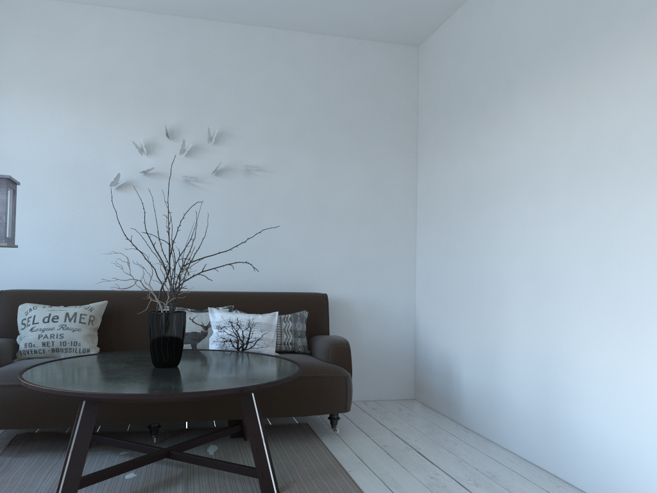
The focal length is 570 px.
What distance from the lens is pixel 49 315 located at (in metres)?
3.44

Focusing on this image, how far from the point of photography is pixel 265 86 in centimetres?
425

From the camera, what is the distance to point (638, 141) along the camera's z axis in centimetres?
233

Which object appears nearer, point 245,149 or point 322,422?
point 322,422

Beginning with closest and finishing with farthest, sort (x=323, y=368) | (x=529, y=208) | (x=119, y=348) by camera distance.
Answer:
(x=529, y=208) < (x=323, y=368) < (x=119, y=348)

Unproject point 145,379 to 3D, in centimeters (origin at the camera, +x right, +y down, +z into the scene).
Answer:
(-79, 53, 246)

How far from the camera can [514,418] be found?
10.3 ft

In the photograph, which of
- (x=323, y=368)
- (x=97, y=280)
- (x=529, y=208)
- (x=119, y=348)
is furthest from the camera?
(x=97, y=280)

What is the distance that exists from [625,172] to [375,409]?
2425mm

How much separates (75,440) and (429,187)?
2975mm

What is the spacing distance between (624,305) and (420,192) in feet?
7.41

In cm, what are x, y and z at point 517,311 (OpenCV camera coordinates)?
(104, 30, 314)

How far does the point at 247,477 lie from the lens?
8.80 feet

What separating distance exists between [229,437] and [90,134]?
7.42 ft

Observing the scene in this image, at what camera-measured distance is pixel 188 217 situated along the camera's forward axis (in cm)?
408

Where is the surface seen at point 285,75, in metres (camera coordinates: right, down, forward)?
(-0.33, -1.37, 4.29)

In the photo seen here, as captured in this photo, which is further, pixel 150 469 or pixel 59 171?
pixel 59 171

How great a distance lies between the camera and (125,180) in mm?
3923

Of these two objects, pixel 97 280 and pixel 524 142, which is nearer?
pixel 524 142

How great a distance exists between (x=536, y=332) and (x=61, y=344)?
270 cm

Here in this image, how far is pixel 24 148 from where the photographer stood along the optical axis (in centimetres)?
383

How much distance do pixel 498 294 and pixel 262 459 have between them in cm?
168

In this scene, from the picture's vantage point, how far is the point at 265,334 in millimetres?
3623
